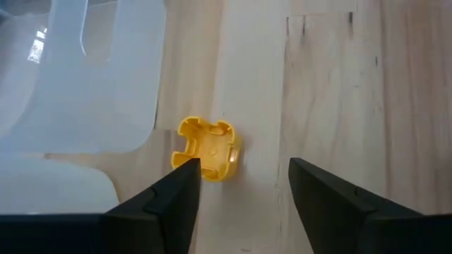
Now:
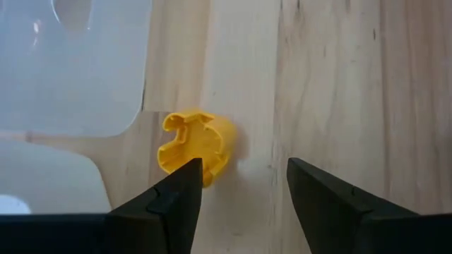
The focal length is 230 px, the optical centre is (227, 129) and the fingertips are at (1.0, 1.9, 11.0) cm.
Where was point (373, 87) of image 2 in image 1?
[376, 112]
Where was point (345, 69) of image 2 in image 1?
[348, 93]
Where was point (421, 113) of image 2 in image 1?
[422, 137]
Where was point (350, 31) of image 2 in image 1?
[353, 57]
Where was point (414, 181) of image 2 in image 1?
[416, 197]
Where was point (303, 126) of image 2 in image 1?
[308, 146]
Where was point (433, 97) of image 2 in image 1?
[433, 122]
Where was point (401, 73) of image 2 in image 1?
[402, 98]
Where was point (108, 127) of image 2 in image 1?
[122, 143]
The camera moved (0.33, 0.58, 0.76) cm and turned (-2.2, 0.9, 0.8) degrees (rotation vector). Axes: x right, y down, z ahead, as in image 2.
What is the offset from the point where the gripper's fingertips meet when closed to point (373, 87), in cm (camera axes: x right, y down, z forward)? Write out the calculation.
Same point in image 1: (376, 112)
Lens distortion: small
Corrected for the turn = (376, 112) rotated by (2.2, -0.9, -0.8) degrees = (371, 101)
Shift in y = 101 - 87 = 14 px
Pixels from centre = 101 - 129 = -28 px
Depth = (focal length × move down - pixels from centre × move ahead) / shift = (230 × 0.58 - (-28) × 0.76) / 14 = (133.4 - (-21.28)) / 14 = 154.68 / 14 = 11.0 cm
Right of the camera = (x - centre x) × depth / focal length = (373 - 227) × 11.0 / 230 = 7.0 cm
Down from the camera = (y - centre y) × depth / focal length = (87 - 129) × 11.0 / 230 = -2.0 cm
From the fingertips = (right, down, depth) - fingertips = (7.0, -2.0, 11.0) - (1.0, 1.9, 11.0) = (6.0, -3.9, 0.0) cm
Between the fingers? no
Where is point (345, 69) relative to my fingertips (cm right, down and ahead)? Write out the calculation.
Same point in image 1: (348, 93)
Lens distortion: small
Corrected for the turn = (348, 93) rotated by (2.2, -0.9, -0.8) degrees = (344, 83)
Shift in y = 83 - 69 = 14 px
Pixels from centre = 83 - 129 = -46 px
Depth = (focal length × move down - pixels from centre × move ahead) / shift = (230 × 0.58 - (-46) × 0.76) / 14 = (133.4 - (-34.96)) / 14 = 168.36 / 14 = 12.0 cm
Right of the camera = (x - centre x) × depth / focal length = (345 - 227) × 12.0 / 230 = 6.2 cm
Down from the camera = (y - centre y) × depth / focal length = (69 - 129) × 12.0 / 230 = -3.1 cm
From the fingertips = (right, down, depth) - fingertips = (6.2, -3.1, 12.0) - (1.0, 1.9, 11.0) = (5.2, -5.0, 1.0) cm
Between the fingers? no
